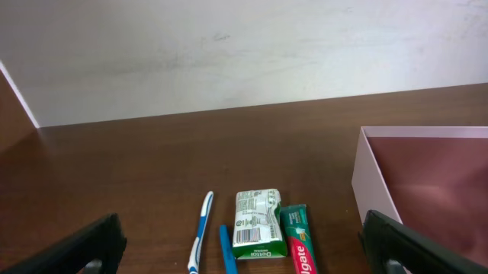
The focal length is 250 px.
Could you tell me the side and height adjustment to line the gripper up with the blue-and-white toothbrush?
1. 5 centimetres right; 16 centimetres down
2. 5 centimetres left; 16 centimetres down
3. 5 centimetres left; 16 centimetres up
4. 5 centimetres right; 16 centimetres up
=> 2
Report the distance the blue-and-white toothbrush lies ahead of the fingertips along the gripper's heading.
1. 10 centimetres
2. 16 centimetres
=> 1
